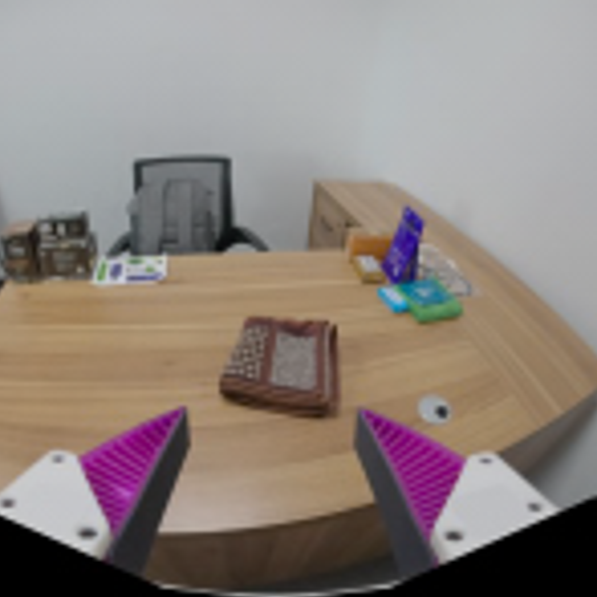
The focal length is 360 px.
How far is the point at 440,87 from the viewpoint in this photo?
1.312 metres

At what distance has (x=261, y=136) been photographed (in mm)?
1798

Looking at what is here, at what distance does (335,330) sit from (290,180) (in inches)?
60.34

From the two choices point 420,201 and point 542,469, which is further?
point 420,201

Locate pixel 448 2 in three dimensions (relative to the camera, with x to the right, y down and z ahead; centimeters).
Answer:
(72.0, -132.1, 105.4)

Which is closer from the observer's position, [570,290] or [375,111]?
[570,290]

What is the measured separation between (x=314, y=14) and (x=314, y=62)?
304mm

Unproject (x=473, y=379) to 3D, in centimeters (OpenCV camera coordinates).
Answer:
(35.5, 16.7, 64.7)

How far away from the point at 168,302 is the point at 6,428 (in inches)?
17.76

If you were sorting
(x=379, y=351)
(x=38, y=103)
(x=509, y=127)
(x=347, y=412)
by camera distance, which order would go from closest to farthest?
(x=347, y=412) < (x=379, y=351) < (x=509, y=127) < (x=38, y=103)

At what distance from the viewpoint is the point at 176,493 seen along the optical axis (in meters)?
0.403

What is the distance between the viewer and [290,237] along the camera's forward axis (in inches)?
86.40

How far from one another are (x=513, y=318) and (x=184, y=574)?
102.3cm

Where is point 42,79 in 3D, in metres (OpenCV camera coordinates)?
(-1.308, -1.120, 1.188)

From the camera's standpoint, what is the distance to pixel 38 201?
1.541 m

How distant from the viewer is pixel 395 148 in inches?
68.04

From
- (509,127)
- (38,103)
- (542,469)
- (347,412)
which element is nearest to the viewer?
(347,412)

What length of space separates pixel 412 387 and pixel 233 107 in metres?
1.656

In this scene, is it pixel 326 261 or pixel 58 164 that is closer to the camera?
pixel 326 261

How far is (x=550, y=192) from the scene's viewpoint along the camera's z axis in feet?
3.021

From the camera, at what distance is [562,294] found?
930mm

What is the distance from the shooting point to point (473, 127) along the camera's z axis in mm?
1200

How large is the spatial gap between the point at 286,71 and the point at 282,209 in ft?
2.683
